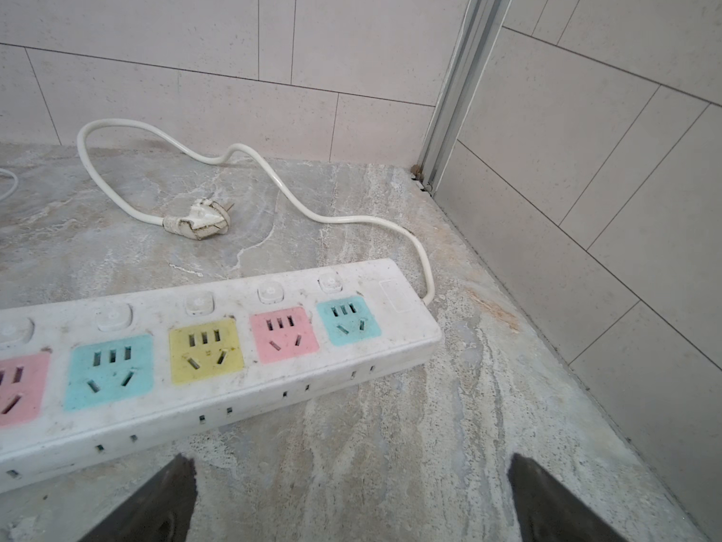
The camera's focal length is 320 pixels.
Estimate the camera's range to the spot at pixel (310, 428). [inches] The spot at pixel (310, 428) sits about 7.4 inches away.
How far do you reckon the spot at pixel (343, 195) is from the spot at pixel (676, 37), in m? 0.306 meters
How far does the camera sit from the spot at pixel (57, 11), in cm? Its depth is about 29.3 centimeters.
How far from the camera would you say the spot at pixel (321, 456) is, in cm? Looks like 17.7 centimeters.
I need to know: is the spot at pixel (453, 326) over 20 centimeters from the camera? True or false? True.
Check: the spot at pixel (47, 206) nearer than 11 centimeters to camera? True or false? False.
